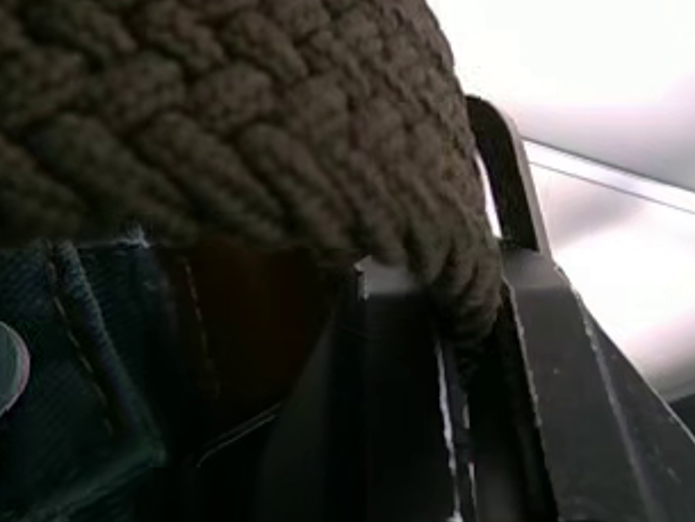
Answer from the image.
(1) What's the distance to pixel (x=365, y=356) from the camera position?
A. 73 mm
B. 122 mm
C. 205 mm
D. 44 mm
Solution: A. 73 mm
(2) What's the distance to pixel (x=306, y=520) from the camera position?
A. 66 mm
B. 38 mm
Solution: A. 66 mm
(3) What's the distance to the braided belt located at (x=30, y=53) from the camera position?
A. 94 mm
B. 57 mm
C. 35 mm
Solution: B. 57 mm
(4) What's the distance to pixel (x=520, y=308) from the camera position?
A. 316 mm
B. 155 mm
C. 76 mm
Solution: C. 76 mm
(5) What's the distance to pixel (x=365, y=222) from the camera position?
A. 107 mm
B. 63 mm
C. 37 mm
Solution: B. 63 mm
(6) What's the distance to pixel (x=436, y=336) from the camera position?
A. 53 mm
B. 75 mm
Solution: B. 75 mm
